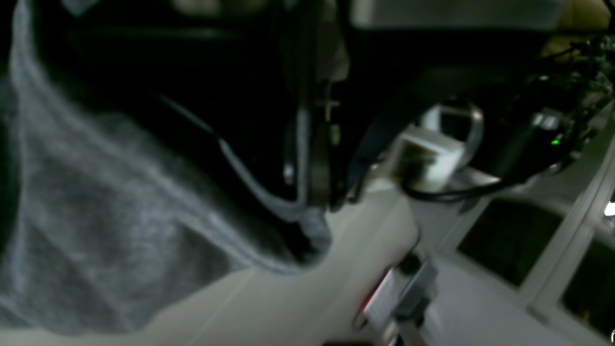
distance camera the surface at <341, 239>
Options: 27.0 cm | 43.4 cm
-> 43.4 cm
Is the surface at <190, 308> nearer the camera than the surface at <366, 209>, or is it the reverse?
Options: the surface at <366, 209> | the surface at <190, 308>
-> the surface at <190, 308>
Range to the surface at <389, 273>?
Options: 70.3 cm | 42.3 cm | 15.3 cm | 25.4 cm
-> 70.3 cm
